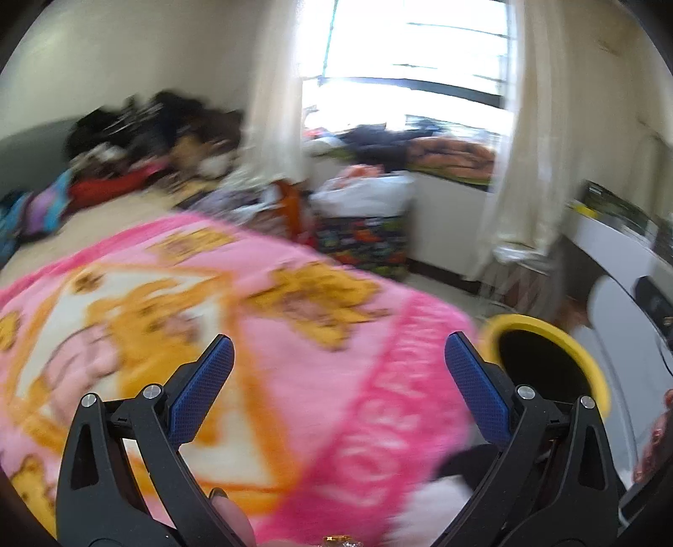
distance from camera to the pink blanket at (261, 337):
316 millimetres.
the pink blanket at (261, 337) to the spot at pixel (408, 307) straight line:
244 millimetres.
distance from the spot at pixel (212, 114) to the spot at pixel (120, 332):
1649 millimetres.
estimated depth of the spot at pixel (466, 344):
93 millimetres.
the spot at pixel (206, 277) to the spot at pixel (416, 150) dist:
1398 millimetres.
foreground pick, the spot at pixel (416, 150) vs the spot at pixel (120, 332):
The spot at pixel (120, 332).
depth order the spot at pixel (206, 277) vs the spot at pixel (320, 62) - farther:
The spot at pixel (320, 62).
